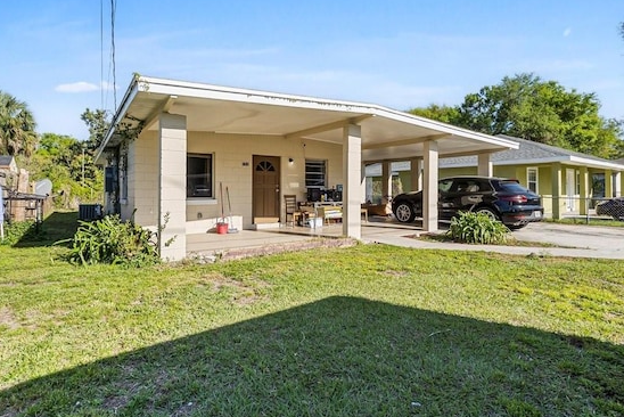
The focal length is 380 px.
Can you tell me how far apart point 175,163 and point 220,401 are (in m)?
4.68

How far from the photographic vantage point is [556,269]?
20.2 ft

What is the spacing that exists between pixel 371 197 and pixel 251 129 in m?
13.3

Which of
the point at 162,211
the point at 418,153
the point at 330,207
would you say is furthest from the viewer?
the point at 418,153

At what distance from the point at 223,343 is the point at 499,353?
88.3 inches

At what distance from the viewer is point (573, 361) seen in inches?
117

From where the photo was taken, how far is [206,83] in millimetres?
5968

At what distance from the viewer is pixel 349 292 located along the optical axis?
4.86m

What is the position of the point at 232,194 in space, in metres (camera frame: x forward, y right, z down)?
(10.52, -2.18, -0.40)

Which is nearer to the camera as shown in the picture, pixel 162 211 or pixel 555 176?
pixel 162 211

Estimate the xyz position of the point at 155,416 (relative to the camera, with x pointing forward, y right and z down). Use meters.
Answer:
(2.25, -0.91, 1.21)

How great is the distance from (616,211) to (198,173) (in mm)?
16530

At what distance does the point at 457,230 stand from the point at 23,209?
14583 millimetres

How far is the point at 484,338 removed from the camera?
11.1ft

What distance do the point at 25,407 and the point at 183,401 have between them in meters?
0.95

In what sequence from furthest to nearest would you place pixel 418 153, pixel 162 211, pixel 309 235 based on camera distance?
1. pixel 418 153
2. pixel 309 235
3. pixel 162 211

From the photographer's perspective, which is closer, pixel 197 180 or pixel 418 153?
pixel 197 180

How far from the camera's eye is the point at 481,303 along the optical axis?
4424 mm

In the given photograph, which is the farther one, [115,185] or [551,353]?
[115,185]

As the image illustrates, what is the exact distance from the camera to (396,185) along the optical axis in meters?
22.8

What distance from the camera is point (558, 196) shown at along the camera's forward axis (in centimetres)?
1503

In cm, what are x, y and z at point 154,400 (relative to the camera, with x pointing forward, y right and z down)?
(242, -99, 120)

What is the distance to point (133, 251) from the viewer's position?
248 inches
